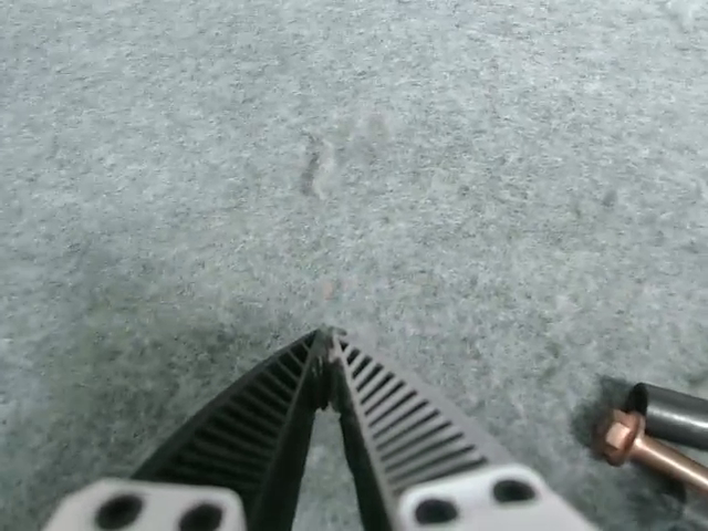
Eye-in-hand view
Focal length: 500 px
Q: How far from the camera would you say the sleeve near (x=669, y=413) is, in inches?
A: ~6.7 in
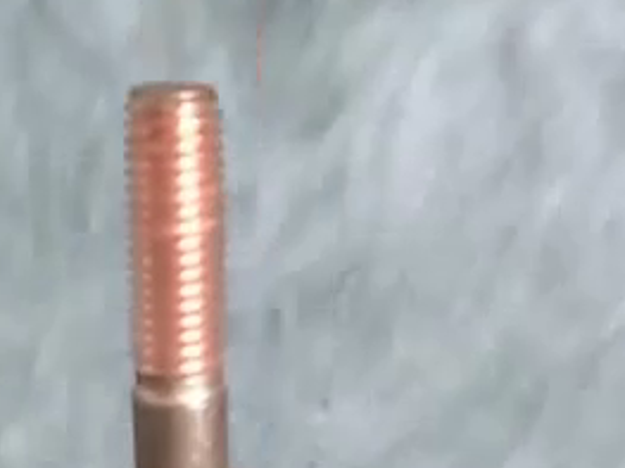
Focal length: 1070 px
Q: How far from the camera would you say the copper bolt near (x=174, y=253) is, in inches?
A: ~4.6 in
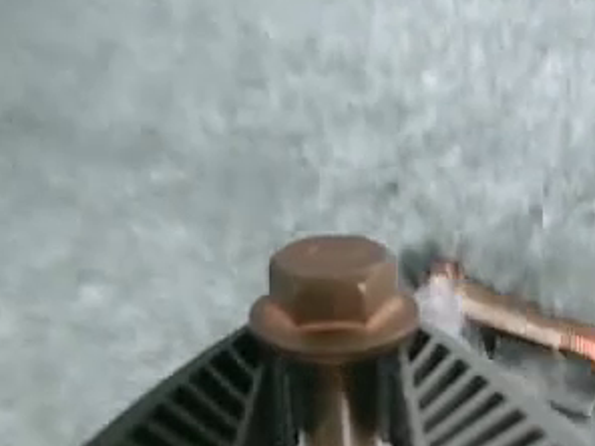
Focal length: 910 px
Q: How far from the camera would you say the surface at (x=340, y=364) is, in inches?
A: ~4.7 in
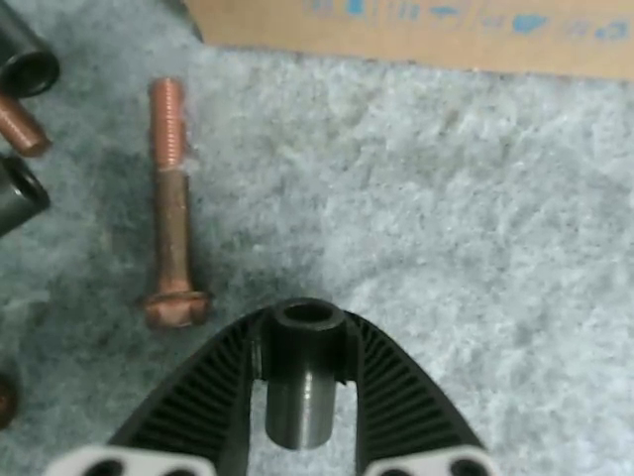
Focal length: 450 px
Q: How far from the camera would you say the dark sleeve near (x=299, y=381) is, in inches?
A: ~4.2 in
